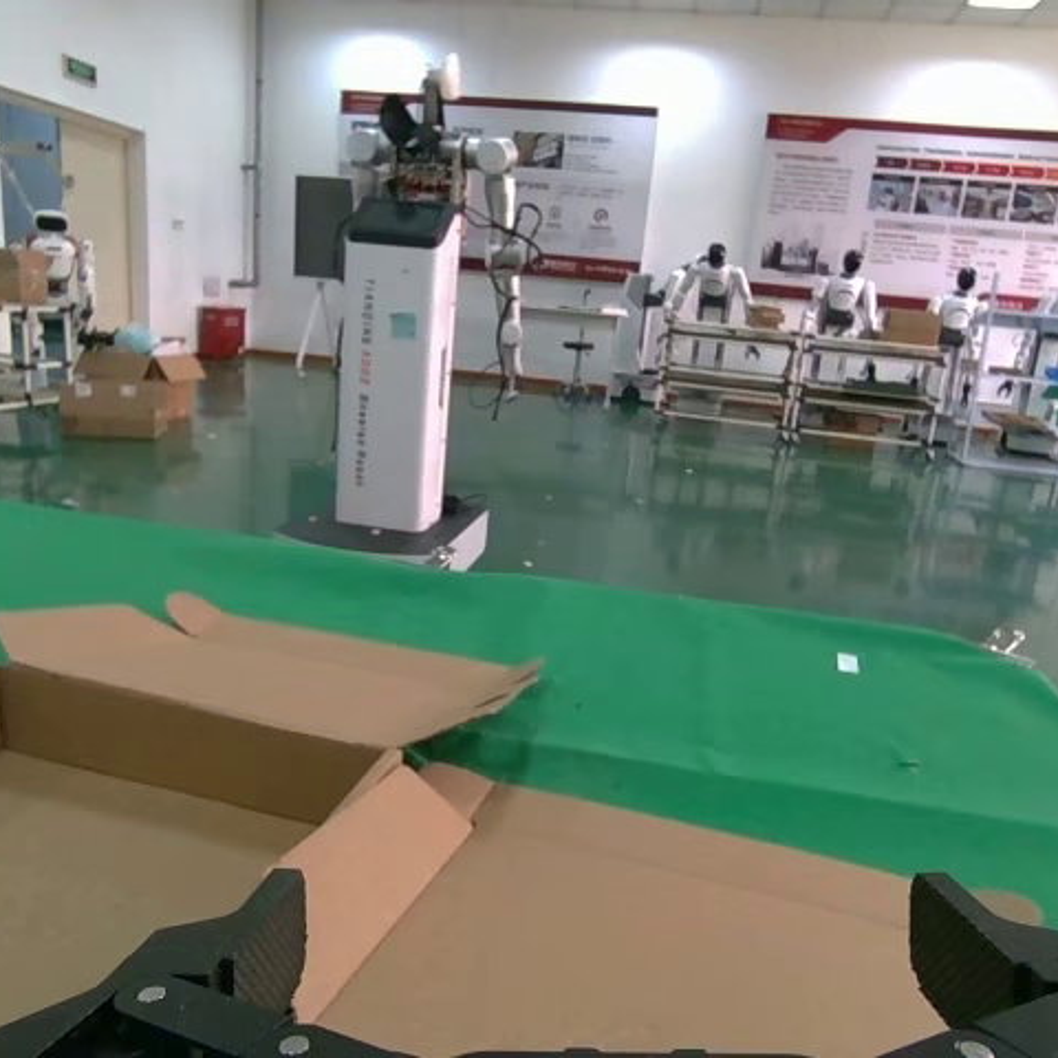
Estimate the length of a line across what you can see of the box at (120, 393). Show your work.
Physical size: about 76.2 cm
Edges: (60, 390), (194, 397)
Size in pixels = sqrt((194 - 60)^2 + (397 - 390)^2) = 134 px
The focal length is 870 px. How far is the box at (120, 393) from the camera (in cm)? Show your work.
Depth = focal length * physical size / size in pixels = 870 * 76.2 / 134 = 494.7 cm
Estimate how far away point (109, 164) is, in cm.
574.6
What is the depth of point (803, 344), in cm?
609.9
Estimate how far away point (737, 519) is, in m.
4.087
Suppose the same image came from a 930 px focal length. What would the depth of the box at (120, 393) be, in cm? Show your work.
Depth = focal length * physical size / size in pixels = 930 * 76.2 / 134 = 528.9 cm
